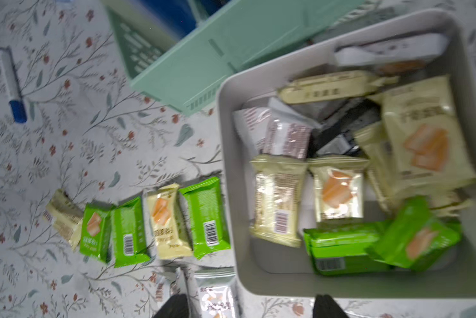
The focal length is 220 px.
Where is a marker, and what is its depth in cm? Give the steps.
Location: (13, 94)
Edges: (2, 48), (21, 123)
Size in pixels = √((21 - 2)² + (123 - 48)²) = 77 px
True size ≈ 15.1 cm
Depth = focal length · true size / size in pixels = 220 · 15.1 / 77 = 43.1 cm
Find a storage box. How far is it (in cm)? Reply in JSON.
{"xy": [273, 267], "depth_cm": 23.5}
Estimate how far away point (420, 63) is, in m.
0.166
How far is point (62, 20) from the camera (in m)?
0.373
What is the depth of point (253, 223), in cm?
24.4
